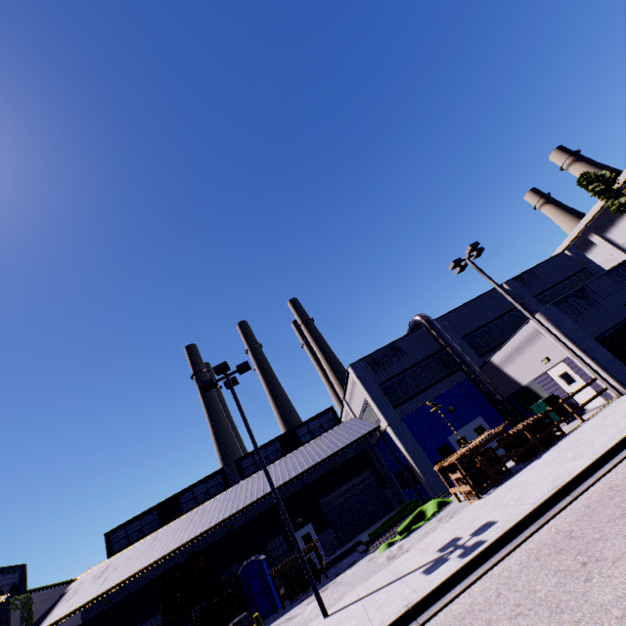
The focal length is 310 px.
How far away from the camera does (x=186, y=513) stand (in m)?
27.8

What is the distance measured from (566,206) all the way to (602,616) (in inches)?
2629

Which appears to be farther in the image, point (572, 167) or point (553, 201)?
point (553, 201)

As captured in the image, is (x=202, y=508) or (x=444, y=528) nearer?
(x=444, y=528)

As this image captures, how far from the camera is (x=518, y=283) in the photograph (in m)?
27.8

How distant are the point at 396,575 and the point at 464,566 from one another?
349 cm

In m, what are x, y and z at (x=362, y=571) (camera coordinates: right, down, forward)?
(2.25, 11.76, 14.23)

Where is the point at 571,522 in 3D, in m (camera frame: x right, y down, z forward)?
(5.72, 4.64, 6.92)

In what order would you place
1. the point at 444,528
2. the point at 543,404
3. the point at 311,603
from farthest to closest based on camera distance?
the point at 543,404 → the point at 311,603 → the point at 444,528

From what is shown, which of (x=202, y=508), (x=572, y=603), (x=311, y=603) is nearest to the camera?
(x=572, y=603)

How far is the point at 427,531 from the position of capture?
13680 mm

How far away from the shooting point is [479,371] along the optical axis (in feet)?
72.8

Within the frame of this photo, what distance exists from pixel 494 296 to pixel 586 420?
14826 mm

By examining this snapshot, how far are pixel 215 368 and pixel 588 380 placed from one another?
60.7 ft

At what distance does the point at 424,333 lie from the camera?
25.3 meters

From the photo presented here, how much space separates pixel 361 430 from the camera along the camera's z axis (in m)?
23.5

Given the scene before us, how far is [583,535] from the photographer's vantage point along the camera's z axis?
6160 mm

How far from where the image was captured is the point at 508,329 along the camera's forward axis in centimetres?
2544

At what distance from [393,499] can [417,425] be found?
27.4 ft

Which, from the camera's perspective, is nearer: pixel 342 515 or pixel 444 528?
pixel 444 528

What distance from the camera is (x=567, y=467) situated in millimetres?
9594

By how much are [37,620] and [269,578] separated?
14080 mm

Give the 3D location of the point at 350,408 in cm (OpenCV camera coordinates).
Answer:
(360, 911, 2991)
